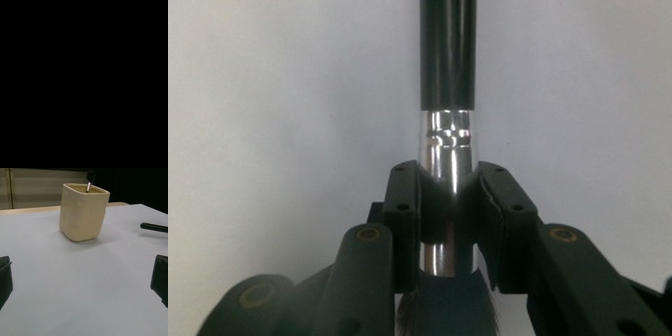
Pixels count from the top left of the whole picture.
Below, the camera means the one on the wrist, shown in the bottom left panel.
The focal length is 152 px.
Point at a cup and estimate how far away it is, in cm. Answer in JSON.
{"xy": [84, 211], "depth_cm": 29.7}
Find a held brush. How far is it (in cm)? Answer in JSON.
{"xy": [157, 227], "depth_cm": 39.9}
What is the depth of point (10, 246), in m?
0.302
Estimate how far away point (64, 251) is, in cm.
30.7
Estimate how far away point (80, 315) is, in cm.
19.2
